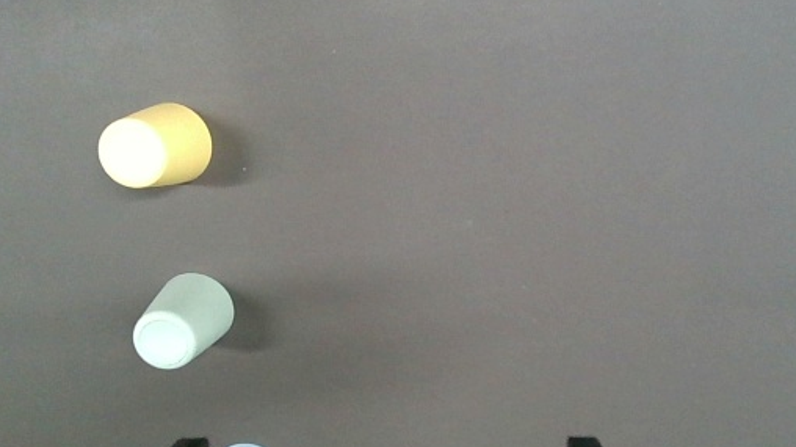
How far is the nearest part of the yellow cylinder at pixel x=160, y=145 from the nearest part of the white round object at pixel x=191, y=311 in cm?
9.8 cm

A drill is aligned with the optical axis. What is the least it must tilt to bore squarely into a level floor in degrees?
13°

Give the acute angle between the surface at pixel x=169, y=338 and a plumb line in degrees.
84°

